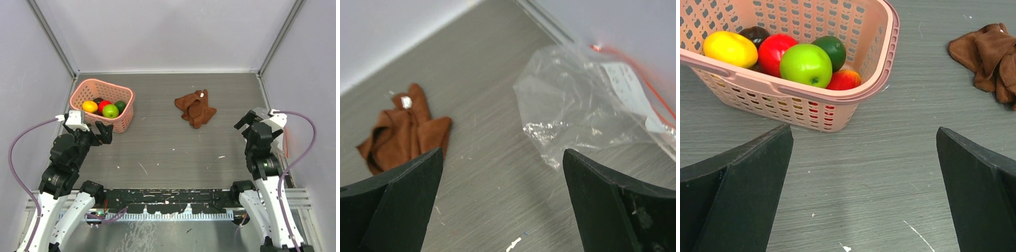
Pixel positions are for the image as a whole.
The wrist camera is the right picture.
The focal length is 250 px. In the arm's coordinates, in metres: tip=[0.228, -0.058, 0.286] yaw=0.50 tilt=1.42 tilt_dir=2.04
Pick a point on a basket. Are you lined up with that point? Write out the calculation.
Basket: at (874, 14)
Spot straight below the gripper: (832, 201)
Offset right in the image ≈ 0.034 m
Offset up in the image ≈ 0.252 m
Image right, in the arm's axes = (cos(yaw), sin(yaw)) = (cos(0.50), sin(0.50)) = (0.878, 0.479)
Image up, in the arm's axes = (-sin(yaw), cos(yaw)) = (-0.479, 0.878)
Move = offset right · image right + offset up · image up = 0.034 · (0.878, 0.479) + 0.252 · (-0.479, 0.878) = (-0.091, 0.238) m
New position = tip + move = (0.228, -0.058) + (-0.091, 0.238) = (0.137, 0.180) m
Distance to move = √((-0.091)² + 0.238²) = 0.255 m
Lined up (within 0.02 m)? 0.255 ≥ 0.02, so no
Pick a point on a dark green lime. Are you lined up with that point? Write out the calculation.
Dark green lime: at (832, 49)
Spot straight below the gripper: (832, 201)
Offset right in the image ≈ -0.025 m
Offset up in the image ≈ 0.223 m
Image right, in the arm's axes = (cos(yaw), sin(yaw)) = (cos(0.50), sin(0.50)) = (0.878, 0.479)
Image up, in the arm's axes = (-sin(yaw), cos(yaw)) = (-0.479, 0.878)
Move = offset right · image right + offset up · image up = -0.025 · (0.878, 0.479) + 0.223 · (-0.479, 0.878) = (-0.129, 0.184) m
New position = tip + move = (0.228, -0.058) + (-0.129, 0.184) = (0.099, 0.126) m
Distance to move = √((-0.129)² + 0.184²) = 0.225 m
Lined up (within 0.02 m)? 0.225 ≥ 0.02, so no
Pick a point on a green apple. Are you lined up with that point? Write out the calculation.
Green apple: at (806, 65)
Spot straight below the gripper: (832, 201)
Offset right in the image ≈ -0.059 m
Offset up in the image ≈ 0.162 m
Image right, in the arm's axes = (cos(yaw), sin(yaw)) = (cos(0.50), sin(0.50)) = (0.878, 0.479)
Image up, in the arm's axes = (-sin(yaw), cos(yaw)) = (-0.479, 0.878)
Move = offset right · image right + offset up · image up = -0.059 · (0.878, 0.479) + 0.162 · (-0.479, 0.878) = (-0.129, 0.114) m
New position = tip + move = (0.228, -0.058) + (-0.129, 0.114) = (0.099, 0.056) m
Distance to move = √((-0.129)² + 0.114²) = 0.172 m
Lined up (within 0.02 m)? 0.172 ≥ 0.02, so no
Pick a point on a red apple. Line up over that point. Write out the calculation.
Red apple: at (776, 51)
Spot straight below the gripper: (832, 201)
Offset right in the image ≈ -0.114 m
Offset up in the image ≈ 0.214 m
Image right, in the arm's axes = (cos(yaw), sin(yaw)) = (cos(0.50), sin(0.50)) = (0.878, 0.479)
Image up, in the arm's axes = (-sin(yaw), cos(yaw)) = (-0.479, 0.878)
Move = offset right · image right + offset up · image up = -0.114 · (0.878, 0.479) + 0.214 · (-0.479, 0.878) = (-0.203, 0.133) m
New position = tip + move = (0.228, -0.058) + (-0.203, 0.133) = (0.025, 0.075) m
Distance to move = √((-0.203)² + 0.133²) = 0.243 m
Lined up to begin with (within 0.02 m)? 0.243 ≥ 0.02, so no
